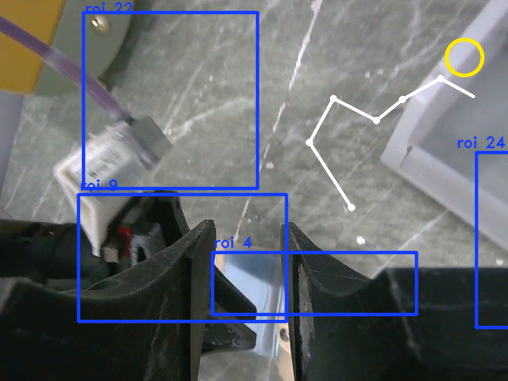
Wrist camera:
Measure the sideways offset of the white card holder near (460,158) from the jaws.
Right by 157 mm
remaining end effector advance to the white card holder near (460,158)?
About 86 mm
